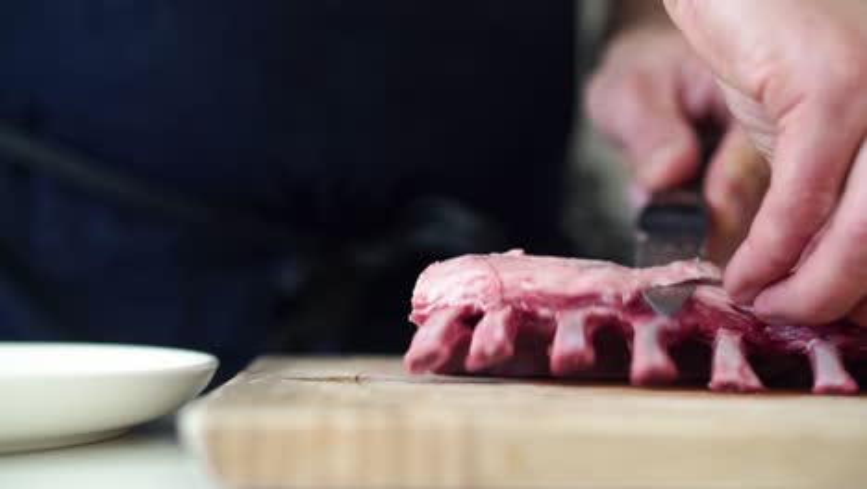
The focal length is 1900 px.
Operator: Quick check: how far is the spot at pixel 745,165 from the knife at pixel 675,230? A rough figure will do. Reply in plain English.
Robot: Around 6 cm, point to point.
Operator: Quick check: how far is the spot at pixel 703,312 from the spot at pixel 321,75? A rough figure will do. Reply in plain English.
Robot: Around 26 cm, point to point.
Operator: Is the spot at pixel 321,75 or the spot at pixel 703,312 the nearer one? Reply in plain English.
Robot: The spot at pixel 703,312 is the nearer one.
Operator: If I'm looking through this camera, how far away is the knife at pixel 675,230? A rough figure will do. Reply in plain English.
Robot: It's about 70 cm away.
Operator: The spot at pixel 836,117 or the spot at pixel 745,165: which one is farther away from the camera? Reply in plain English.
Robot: Farther: the spot at pixel 745,165
